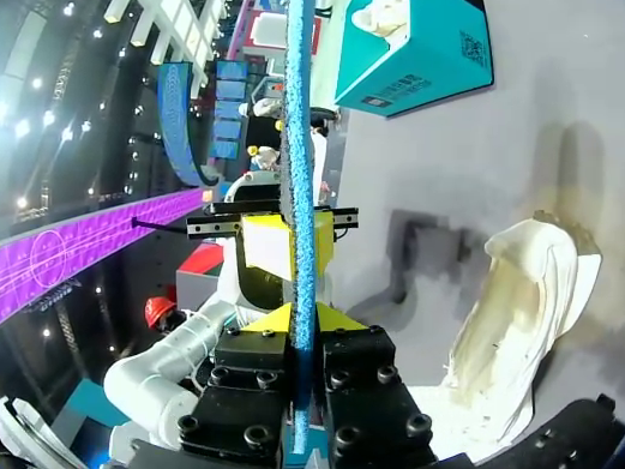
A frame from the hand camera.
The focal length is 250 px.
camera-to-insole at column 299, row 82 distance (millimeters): 66
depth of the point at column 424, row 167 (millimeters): 415
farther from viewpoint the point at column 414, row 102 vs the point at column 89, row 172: point at column 89, row 172
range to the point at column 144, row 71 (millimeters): 4639
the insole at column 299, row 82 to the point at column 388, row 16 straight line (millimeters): 512
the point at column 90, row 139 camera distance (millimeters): 3865
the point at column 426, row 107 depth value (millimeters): 399
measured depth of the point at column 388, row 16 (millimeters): 355
